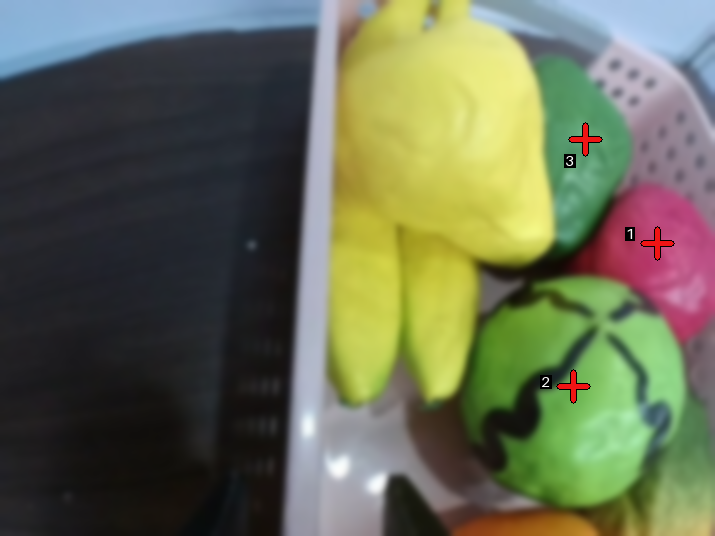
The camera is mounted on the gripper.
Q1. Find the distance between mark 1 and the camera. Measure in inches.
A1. approx. 5.2 in

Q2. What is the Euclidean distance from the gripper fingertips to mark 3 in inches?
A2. approx. 6.4 in

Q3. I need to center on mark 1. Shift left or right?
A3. right

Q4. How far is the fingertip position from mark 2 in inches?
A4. approx. 2.8 in

